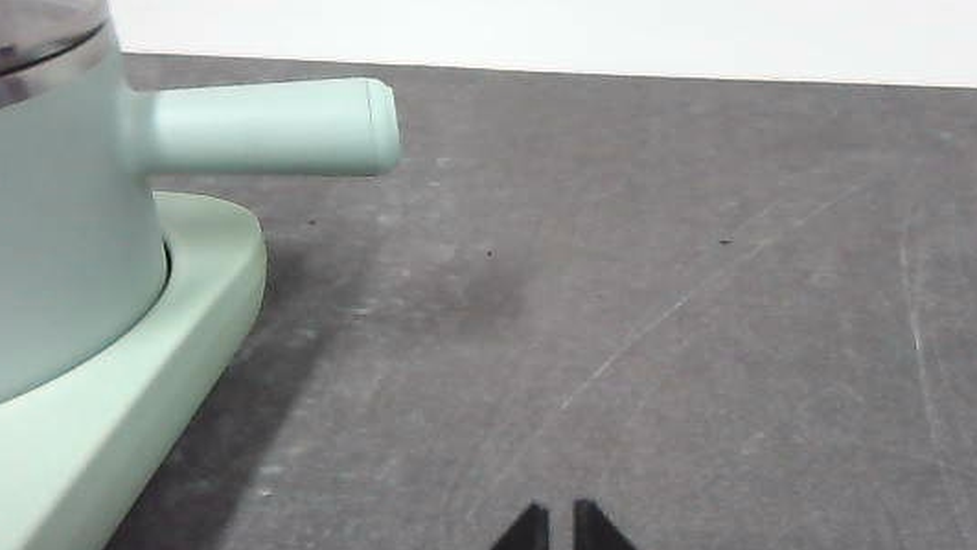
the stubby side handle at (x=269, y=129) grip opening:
28 millimeters
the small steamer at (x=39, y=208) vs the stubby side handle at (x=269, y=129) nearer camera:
the small steamer
